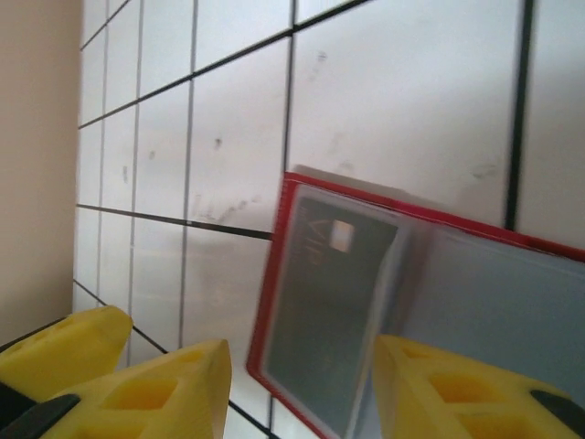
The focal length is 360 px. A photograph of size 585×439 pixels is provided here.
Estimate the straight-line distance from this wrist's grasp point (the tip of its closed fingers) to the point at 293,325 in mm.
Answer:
65

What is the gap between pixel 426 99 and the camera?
0.405ft

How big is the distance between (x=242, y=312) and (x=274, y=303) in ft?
0.131

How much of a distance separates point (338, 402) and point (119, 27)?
0.390 meters

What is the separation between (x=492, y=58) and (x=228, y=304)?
0.172 m

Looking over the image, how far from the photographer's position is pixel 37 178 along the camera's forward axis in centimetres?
48.7

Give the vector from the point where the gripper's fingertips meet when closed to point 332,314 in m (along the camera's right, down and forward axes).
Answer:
(0.014, 0.001, 0.048)

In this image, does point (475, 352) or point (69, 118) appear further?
point (69, 118)

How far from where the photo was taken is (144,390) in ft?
0.234

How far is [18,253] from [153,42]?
371 millimetres

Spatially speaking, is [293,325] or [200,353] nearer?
[200,353]

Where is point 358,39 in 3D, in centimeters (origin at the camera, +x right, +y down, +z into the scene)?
(2.7, -7.4, 14.4)

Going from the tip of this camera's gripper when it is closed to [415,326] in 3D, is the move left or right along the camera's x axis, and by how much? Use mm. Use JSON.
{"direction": "right", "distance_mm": 39}

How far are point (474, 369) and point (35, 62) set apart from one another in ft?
1.989

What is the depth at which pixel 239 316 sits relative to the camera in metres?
0.203

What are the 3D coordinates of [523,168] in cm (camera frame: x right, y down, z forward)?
(6.6, -1.6, 10.2)

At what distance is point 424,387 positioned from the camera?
65 millimetres

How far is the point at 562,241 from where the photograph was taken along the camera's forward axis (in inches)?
3.75

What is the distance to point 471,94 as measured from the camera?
0.369ft

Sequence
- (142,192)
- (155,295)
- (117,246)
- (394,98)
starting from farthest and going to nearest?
(117,246) → (142,192) → (155,295) → (394,98)

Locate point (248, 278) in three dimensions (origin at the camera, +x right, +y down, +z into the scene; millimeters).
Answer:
(-24, 30, 197)

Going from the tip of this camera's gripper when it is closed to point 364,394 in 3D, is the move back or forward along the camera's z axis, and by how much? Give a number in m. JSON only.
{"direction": "forward", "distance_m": 0.039}

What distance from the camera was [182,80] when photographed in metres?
0.255

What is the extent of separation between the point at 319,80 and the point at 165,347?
0.222m

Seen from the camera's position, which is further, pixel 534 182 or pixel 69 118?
pixel 69 118

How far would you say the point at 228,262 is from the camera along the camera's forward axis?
0.210 m

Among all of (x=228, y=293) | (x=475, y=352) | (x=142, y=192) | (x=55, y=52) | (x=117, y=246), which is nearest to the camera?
(x=475, y=352)
